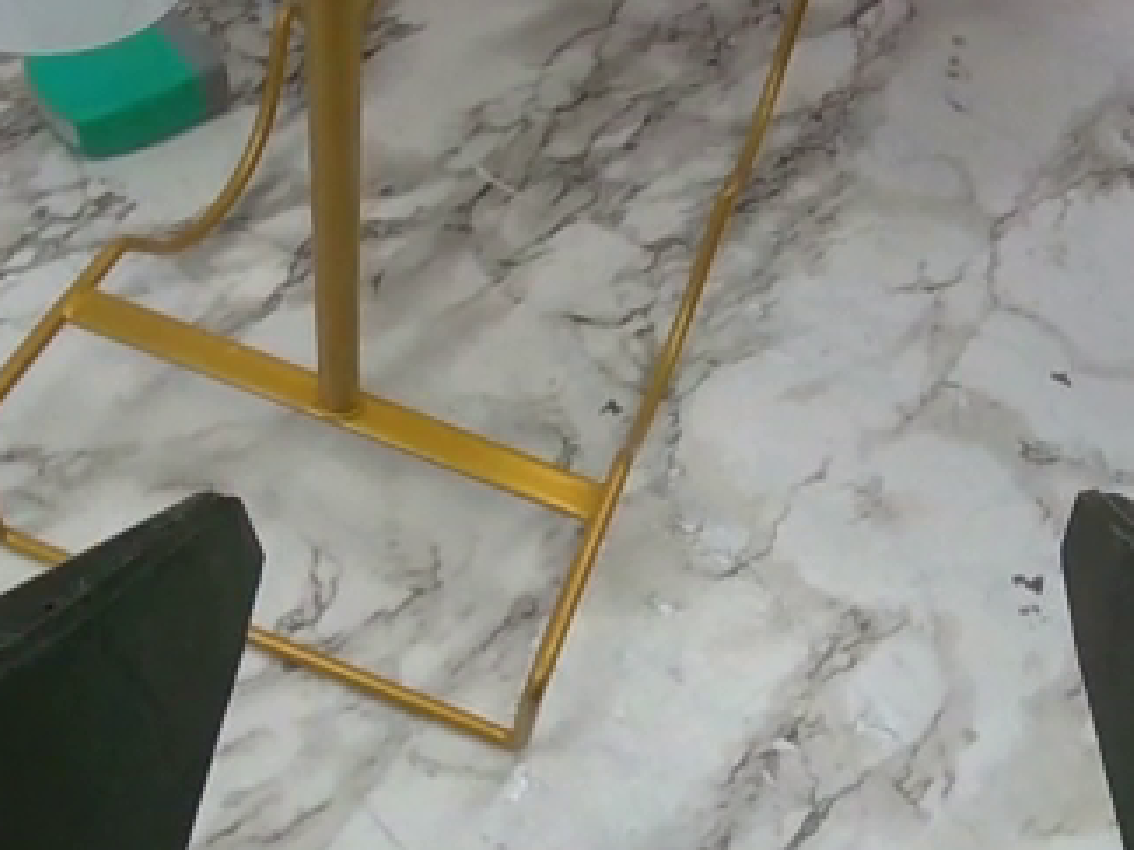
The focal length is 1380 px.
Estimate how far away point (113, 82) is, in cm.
42.8
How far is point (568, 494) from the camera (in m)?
0.35
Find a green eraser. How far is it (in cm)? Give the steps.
Position in the image: (117, 99)
Endpoints: (47, 113), (226, 66)
Size in pixels = sqrt((226 - 47)^2 + (113 - 66)^2) = 185 px
Real size ≈ 5.6 cm
Depth = focal length * real size / size in pixels = 1380 * 5.6 / 185 = 41.8 cm
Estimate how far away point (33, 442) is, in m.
0.38
